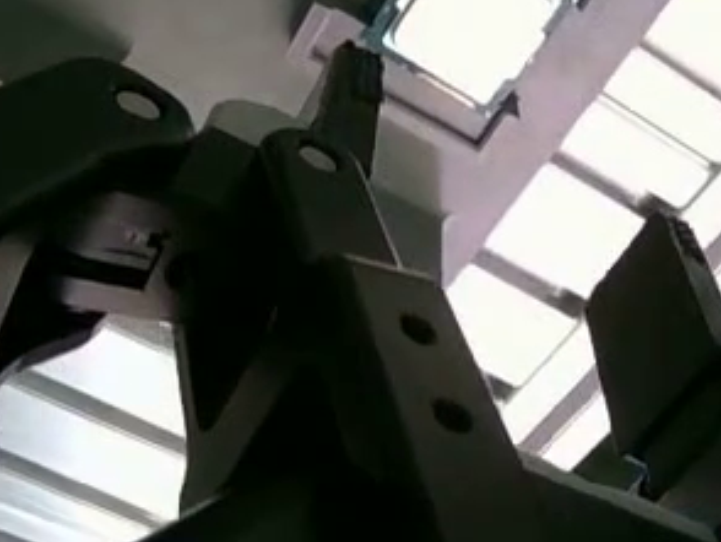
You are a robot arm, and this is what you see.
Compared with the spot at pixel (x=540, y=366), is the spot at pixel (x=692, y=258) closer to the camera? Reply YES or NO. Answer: YES.
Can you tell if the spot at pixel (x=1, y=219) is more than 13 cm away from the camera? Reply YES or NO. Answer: NO.
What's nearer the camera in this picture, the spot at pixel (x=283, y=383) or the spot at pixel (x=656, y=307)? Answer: The spot at pixel (x=283, y=383).
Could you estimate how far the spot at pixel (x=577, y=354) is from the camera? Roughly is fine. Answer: About 31 cm.
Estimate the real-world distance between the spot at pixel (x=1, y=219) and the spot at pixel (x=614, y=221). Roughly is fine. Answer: About 22 cm.
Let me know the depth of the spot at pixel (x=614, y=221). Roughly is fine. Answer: About 28 cm.
